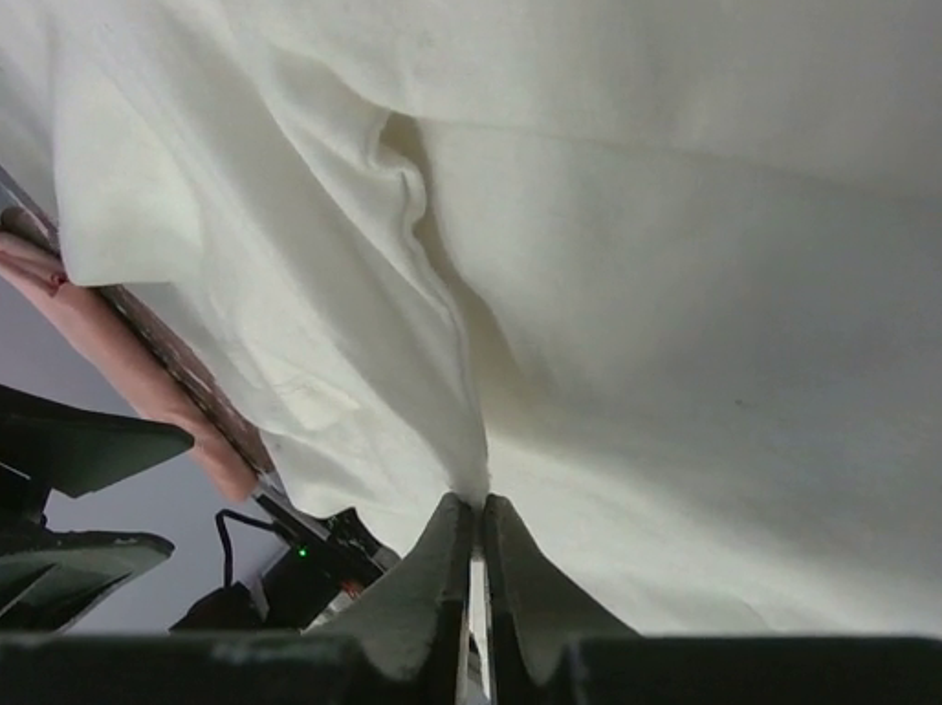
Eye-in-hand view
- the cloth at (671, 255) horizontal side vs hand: right
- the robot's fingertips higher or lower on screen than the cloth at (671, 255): lower
